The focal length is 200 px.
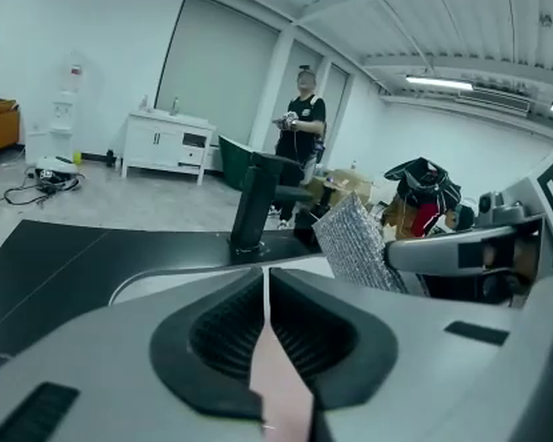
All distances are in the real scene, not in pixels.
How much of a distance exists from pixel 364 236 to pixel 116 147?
2933mm

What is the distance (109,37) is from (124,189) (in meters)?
1.871

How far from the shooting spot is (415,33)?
1.672m

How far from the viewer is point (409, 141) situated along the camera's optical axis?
3788mm

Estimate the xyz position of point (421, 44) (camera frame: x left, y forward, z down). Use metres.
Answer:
(-2.181, 1.833, -2.361)

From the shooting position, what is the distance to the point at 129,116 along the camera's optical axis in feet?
5.194

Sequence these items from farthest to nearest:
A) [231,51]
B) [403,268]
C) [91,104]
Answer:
[231,51] > [91,104] > [403,268]

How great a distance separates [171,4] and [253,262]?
311.2cm

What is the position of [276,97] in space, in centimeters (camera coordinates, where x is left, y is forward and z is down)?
(-2.1, 274.9, -191.0)

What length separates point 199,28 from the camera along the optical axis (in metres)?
1.756

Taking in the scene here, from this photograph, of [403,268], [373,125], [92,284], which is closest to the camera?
[403,268]

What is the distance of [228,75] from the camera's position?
2307mm

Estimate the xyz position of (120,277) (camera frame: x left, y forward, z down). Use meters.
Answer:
(0.199, 0.225, 0.084)

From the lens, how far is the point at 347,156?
13.656 ft

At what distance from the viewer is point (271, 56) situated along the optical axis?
242.9cm

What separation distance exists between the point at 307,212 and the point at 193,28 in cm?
297.7

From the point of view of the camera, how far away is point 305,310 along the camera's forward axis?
3.67 inches

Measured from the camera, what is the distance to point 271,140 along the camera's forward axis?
122.92 inches

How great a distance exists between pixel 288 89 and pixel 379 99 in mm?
2536

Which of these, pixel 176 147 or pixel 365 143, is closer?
pixel 176 147

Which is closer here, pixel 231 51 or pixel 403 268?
pixel 403 268

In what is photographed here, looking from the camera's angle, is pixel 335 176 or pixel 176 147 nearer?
pixel 176 147

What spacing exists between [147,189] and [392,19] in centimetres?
363.9
